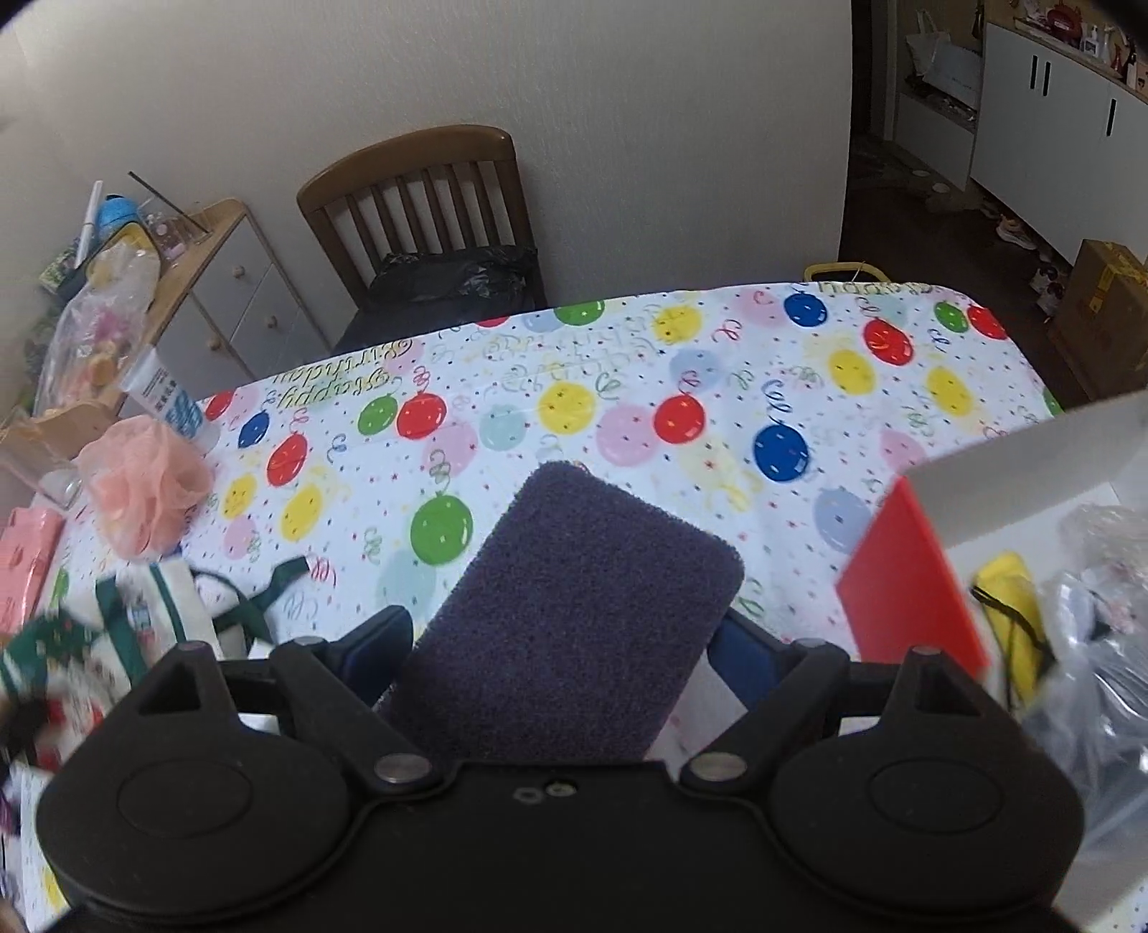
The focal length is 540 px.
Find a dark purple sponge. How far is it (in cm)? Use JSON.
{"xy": [575, 626], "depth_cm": 12.1}
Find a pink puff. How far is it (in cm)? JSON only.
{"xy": [141, 474], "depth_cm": 34.3}
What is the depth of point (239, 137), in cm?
74.2
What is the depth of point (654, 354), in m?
0.40
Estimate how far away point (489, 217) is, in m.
0.94
